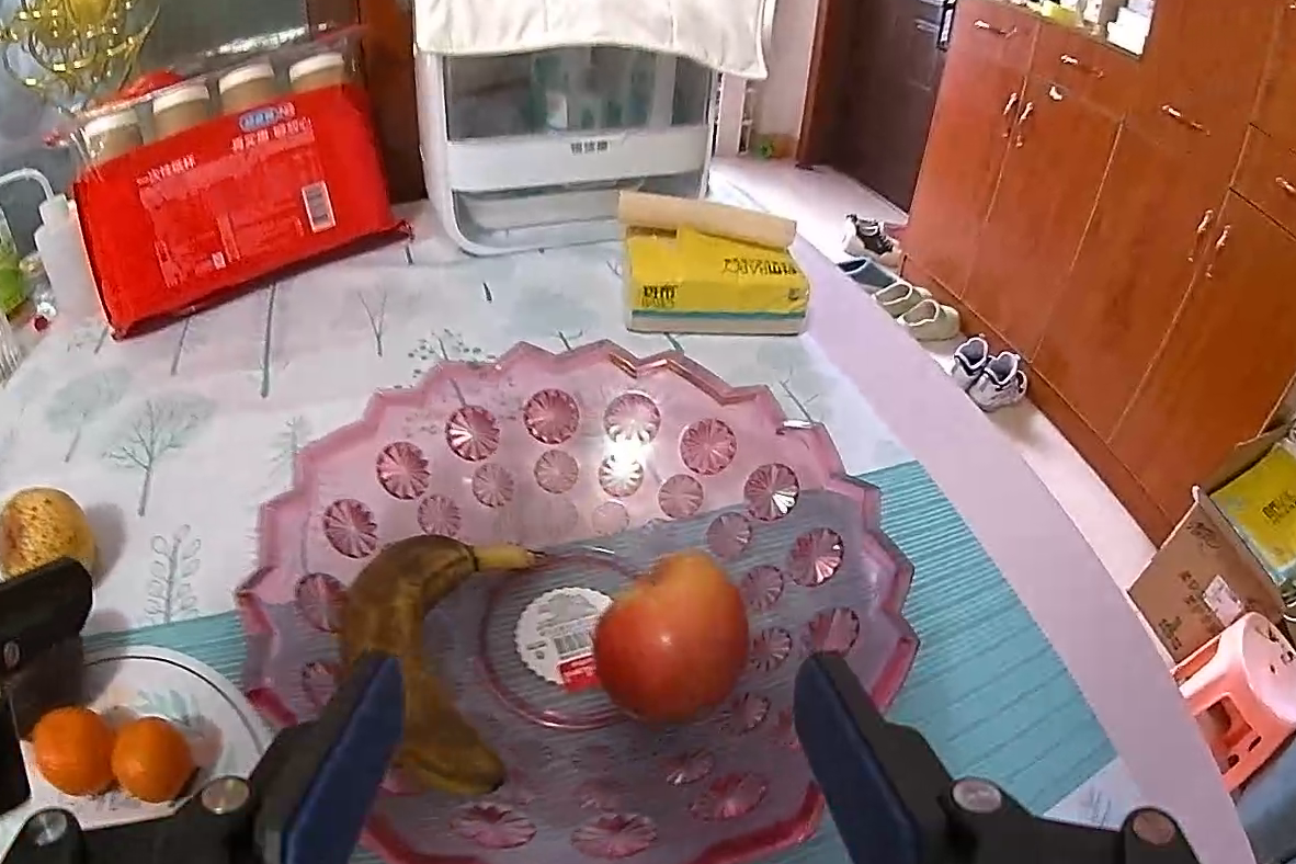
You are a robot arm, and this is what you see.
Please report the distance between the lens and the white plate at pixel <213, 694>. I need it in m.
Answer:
0.277 meters
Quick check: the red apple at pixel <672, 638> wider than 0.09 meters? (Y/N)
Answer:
N
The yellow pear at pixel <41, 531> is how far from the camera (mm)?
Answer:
275 millimeters
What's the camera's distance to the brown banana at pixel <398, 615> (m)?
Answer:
0.249 meters
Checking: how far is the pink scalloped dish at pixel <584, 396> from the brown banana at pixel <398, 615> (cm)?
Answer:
16.3 centimeters
